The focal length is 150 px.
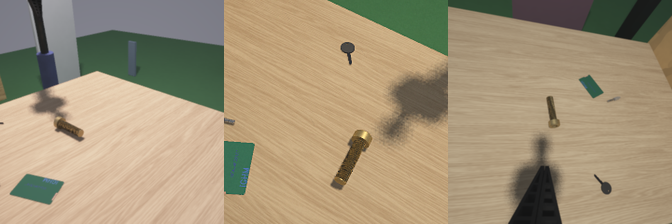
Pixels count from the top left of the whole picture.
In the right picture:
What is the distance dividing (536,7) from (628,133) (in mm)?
1627

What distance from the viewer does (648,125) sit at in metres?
0.49

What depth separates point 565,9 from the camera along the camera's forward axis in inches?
61.20

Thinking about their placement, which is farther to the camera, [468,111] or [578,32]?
[578,32]

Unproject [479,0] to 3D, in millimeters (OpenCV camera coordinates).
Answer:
(-978, -1359, 1796)

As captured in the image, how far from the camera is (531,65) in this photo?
1.580 feet

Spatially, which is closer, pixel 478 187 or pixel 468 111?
pixel 478 187

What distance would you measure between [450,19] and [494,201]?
22.31 inches

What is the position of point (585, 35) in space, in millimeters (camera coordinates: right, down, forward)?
(108, -330, 624)

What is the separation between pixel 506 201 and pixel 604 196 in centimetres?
23.1

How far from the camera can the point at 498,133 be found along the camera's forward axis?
364 millimetres

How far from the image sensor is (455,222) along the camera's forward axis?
0.908 feet

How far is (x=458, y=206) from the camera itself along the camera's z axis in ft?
0.94

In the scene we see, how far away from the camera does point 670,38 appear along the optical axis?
2.031ft

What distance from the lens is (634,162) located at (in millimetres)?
419

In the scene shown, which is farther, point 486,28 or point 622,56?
point 622,56

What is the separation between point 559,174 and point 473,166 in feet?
0.63
